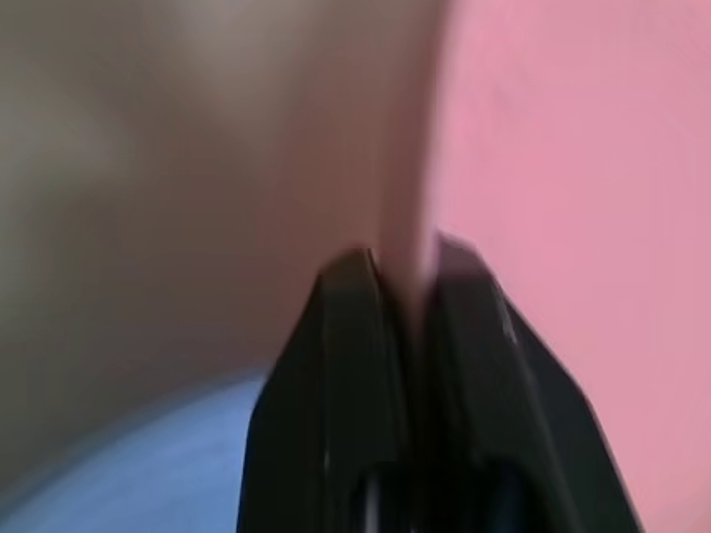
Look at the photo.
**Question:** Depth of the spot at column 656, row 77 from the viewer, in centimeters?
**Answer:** 16.5

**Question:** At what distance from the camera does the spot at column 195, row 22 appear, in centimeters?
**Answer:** 13.2

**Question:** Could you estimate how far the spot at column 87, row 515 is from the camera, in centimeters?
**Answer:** 10.4

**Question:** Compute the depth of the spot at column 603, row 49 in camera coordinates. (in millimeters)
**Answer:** 151

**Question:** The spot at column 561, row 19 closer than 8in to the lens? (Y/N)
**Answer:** Y.

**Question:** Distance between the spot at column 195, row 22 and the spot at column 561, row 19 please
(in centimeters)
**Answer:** 7.9

